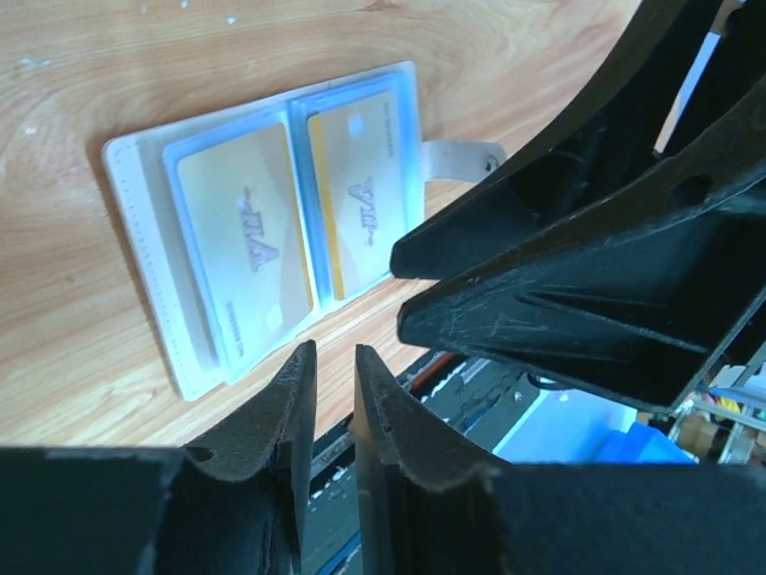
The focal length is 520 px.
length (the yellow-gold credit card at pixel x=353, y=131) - 9 cm
